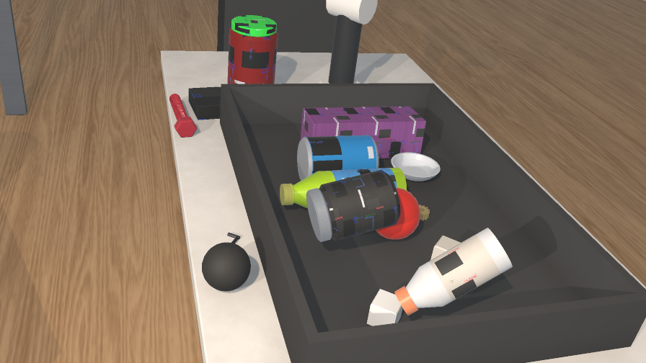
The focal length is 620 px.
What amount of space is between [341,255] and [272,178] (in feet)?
0.67

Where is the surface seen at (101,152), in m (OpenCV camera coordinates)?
(-0.870, -0.115, 2.431)

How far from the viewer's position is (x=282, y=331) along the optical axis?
683mm

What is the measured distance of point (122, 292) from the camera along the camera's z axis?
1785 mm

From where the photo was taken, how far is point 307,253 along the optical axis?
80.4 centimetres

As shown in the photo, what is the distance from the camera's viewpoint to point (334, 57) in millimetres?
1185

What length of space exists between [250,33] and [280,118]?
15.9 cm

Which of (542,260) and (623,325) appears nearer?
(623,325)

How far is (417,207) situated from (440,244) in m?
0.07

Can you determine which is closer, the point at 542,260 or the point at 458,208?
the point at 542,260

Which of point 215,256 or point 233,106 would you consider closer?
point 215,256

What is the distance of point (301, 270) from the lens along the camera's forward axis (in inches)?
30.45

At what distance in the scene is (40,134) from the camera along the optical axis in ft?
8.19

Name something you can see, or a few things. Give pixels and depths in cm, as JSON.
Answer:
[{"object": "bottle", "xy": [455, 273], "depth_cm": 65.3}, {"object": "jar", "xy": [353, 206], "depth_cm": 73.8}, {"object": "ball", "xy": [226, 266], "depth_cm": 69.7}, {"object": "bowl", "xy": [416, 166], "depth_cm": 102.8}]

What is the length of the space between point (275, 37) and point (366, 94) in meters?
0.20

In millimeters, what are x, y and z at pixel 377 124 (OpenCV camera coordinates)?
(88, -93, 1002)

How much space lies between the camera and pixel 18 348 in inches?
61.88

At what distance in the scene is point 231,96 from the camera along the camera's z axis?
3.337 ft
